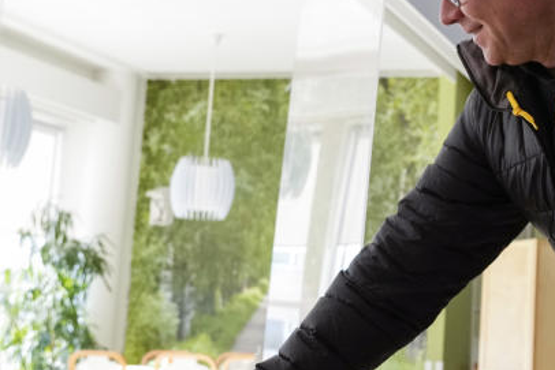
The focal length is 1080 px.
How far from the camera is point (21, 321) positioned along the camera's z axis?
8486 millimetres

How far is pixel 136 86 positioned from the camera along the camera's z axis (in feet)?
31.8

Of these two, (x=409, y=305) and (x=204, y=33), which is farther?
(x=204, y=33)

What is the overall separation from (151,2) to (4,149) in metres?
1.66

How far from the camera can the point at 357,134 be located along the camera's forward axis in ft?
8.73

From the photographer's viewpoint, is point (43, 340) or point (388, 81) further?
point (43, 340)

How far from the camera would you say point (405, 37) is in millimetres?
7096

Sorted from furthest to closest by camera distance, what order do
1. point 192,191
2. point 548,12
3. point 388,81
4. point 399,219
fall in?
1. point 192,191
2. point 388,81
3. point 399,219
4. point 548,12

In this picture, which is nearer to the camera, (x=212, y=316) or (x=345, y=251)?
(x=345, y=251)

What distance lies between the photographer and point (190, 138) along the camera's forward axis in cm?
966

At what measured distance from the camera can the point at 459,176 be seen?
151 cm

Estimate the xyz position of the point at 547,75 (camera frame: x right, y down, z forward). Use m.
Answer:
(0.35, -0.14, 1.36)

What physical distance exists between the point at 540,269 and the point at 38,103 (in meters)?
4.35

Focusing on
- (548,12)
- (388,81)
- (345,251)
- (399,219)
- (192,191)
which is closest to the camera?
(548,12)

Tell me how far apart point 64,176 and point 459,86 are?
11.4ft

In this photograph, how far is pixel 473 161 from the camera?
1.50 metres

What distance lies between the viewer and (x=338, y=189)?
2640 mm

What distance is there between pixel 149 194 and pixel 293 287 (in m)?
7.16

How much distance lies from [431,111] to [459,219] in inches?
270

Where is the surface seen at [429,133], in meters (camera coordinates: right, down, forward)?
(1.11, -0.38, 7.84)

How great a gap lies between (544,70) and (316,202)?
4.27 feet

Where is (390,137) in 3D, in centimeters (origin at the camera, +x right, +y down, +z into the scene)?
(31, -13, 293)

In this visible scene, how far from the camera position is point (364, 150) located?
2.65m
